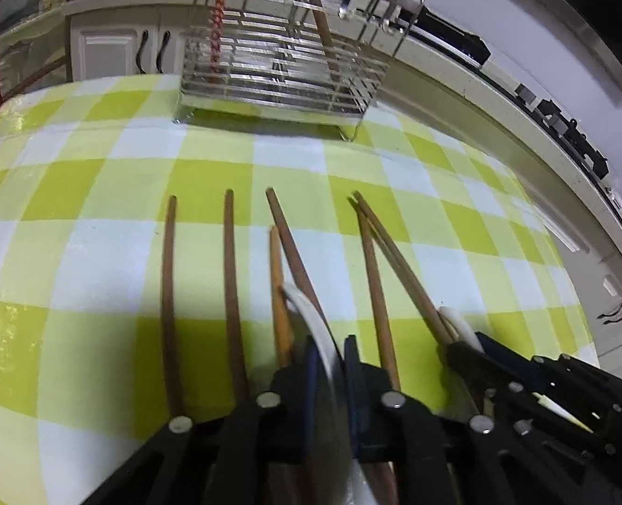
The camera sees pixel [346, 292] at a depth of 158 mm.
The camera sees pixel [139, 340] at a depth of 110 mm.
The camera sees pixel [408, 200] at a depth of 228 mm.
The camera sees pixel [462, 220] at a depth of 241 mm.
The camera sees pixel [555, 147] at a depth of 318 mm.
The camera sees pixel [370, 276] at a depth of 169 mm.
